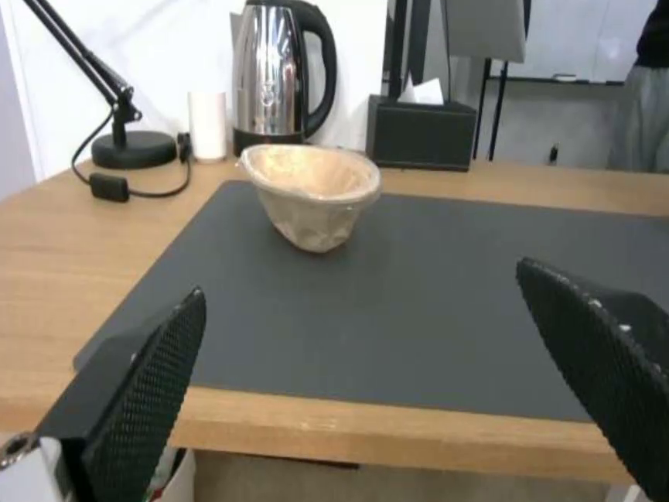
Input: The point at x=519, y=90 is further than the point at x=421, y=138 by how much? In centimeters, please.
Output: Around 200.6 cm.
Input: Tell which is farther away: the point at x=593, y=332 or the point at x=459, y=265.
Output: The point at x=459, y=265.
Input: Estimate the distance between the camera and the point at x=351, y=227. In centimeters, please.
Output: Around 40.1 cm.
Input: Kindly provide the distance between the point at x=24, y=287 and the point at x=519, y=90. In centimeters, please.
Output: Around 303.8 cm.
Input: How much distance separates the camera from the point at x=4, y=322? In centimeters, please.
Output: Around 27.9 cm.
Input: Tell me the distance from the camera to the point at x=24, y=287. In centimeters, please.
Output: Around 32.0 cm.
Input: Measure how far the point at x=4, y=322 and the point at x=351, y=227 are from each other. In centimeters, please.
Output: Around 30.1 cm.
